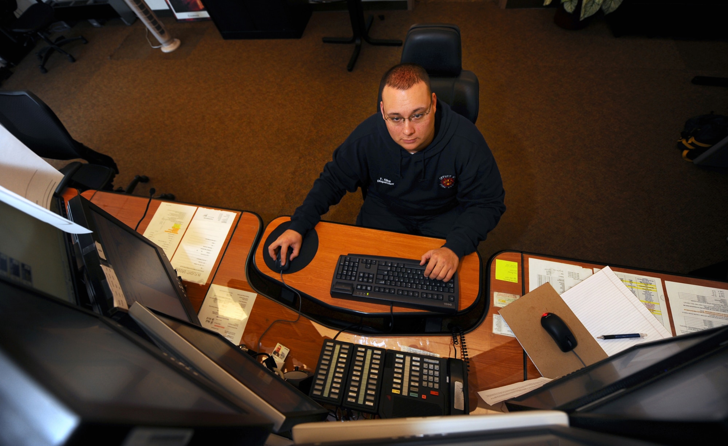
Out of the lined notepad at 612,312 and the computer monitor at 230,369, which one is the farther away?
the lined notepad
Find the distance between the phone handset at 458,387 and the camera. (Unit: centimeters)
approx. 112.5 cm
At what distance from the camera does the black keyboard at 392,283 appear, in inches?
approx. 53.6 in
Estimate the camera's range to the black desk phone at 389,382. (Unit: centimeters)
approx. 113.6 cm
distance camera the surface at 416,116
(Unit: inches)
approx. 53.4 in
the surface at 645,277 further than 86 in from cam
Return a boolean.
false
